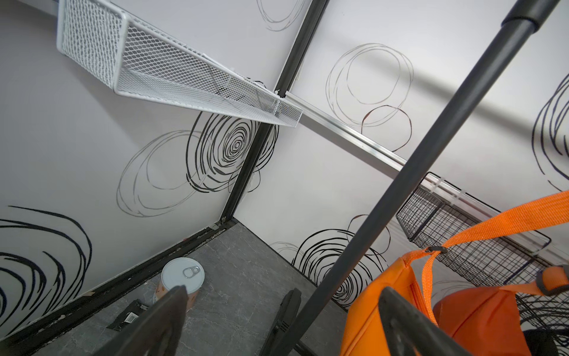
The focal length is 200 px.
depth difference (point (x=159, y=287) farther than point (x=206, y=14)) (meters):
0.057
point (x=296, y=142)-point (x=362, y=246) closer to camera:
point (x=362, y=246)
distance between point (x=362, y=246) and point (x=159, y=287) (meters):
0.345
3D dist point (x=206, y=14) to point (x=387, y=23) (meters):
0.431
camera-nearest of point (x=387, y=23) and point (x=58, y=323):
point (x=58, y=323)
